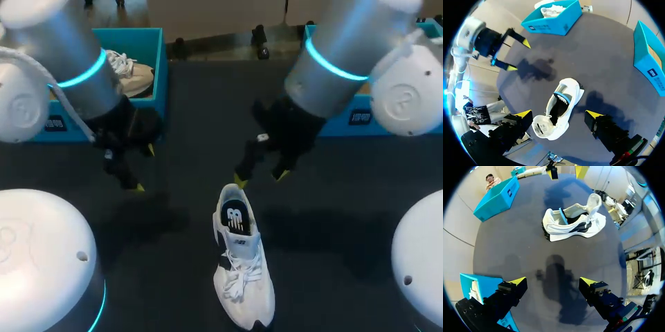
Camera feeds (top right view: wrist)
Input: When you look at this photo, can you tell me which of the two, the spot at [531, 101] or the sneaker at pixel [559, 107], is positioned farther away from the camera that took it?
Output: the spot at [531, 101]
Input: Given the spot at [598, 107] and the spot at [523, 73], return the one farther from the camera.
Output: the spot at [523, 73]
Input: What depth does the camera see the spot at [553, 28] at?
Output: approximately 12.7 inches
